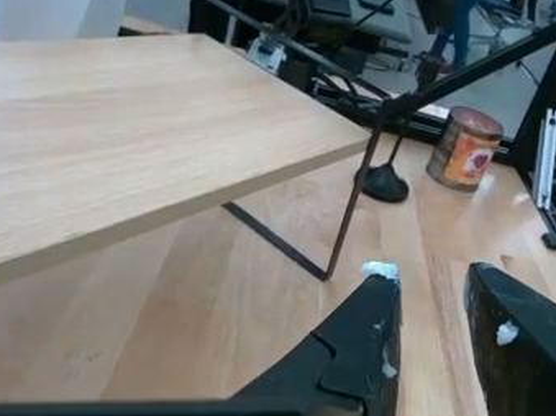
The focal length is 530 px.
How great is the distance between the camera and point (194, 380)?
36.4 centimetres

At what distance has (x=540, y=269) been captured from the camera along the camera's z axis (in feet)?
1.794

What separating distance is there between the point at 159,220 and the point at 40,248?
0.055m

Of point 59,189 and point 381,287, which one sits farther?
point 59,189

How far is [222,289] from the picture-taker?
1.437 ft

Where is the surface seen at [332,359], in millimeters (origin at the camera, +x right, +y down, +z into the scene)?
(7, 19, 67)

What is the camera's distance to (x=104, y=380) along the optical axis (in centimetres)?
35.5

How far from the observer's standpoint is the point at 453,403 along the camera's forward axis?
380 mm

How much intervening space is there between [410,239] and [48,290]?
0.328 m

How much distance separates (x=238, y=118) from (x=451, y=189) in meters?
0.390

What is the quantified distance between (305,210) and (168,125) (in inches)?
9.56

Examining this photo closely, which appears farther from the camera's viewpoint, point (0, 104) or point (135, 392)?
point (135, 392)

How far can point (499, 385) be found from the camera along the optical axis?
80 millimetres

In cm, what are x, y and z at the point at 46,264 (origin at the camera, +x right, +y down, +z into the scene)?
(-9.1, 2.2, 23.5)

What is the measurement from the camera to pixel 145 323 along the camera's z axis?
397 mm

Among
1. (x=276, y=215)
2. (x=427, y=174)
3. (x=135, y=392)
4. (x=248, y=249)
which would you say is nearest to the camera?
(x=135, y=392)

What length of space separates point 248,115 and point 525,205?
46.2 centimetres

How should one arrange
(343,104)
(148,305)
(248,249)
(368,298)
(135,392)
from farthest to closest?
(343,104) > (248,249) > (148,305) > (135,392) > (368,298)

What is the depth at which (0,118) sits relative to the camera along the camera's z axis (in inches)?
11.86

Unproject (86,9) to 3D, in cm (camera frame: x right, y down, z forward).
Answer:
(-19.1, -20.3, 57.6)

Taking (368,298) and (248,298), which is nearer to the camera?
(368,298)

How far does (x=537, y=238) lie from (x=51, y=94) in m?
0.527

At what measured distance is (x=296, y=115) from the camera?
1.260 feet
